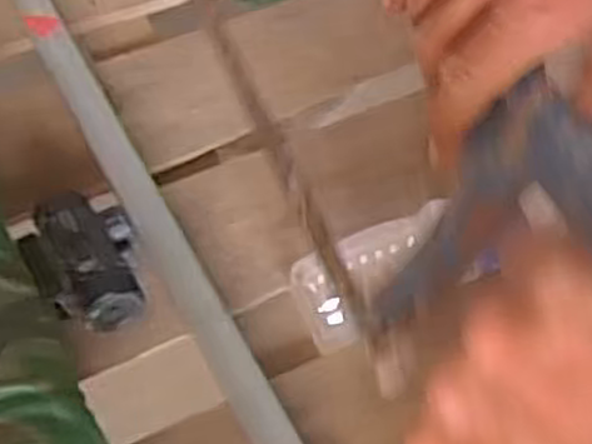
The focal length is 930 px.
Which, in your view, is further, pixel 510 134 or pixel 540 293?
pixel 510 134

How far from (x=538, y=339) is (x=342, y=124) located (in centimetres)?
50.3

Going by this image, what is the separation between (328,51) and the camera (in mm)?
789

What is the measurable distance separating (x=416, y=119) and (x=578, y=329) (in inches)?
19.92

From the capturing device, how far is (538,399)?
253 millimetres

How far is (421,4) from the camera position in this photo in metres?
0.376

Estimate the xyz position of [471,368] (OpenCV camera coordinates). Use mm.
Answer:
(51, 42, 264)

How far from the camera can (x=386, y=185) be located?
697 millimetres

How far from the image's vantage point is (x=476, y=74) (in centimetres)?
34.2

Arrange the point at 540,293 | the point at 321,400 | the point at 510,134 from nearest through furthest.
the point at 540,293 < the point at 510,134 < the point at 321,400

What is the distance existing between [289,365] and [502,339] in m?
0.387

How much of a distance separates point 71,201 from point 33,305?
0.415 feet

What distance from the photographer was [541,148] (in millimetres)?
322

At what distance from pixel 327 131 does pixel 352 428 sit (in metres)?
0.248

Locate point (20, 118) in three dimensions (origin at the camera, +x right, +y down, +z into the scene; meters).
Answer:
(-0.220, -0.084, 0.795)

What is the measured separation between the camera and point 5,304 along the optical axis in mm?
541

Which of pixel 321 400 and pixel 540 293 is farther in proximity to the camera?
pixel 321 400

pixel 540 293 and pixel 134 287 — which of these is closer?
pixel 540 293

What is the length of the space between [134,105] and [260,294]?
213 millimetres

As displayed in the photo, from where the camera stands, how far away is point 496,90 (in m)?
0.343

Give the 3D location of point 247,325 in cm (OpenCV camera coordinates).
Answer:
(-3.3, 7.2, 65.3)

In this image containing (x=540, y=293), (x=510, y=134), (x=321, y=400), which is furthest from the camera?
(x=321, y=400)

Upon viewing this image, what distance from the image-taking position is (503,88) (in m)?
0.342
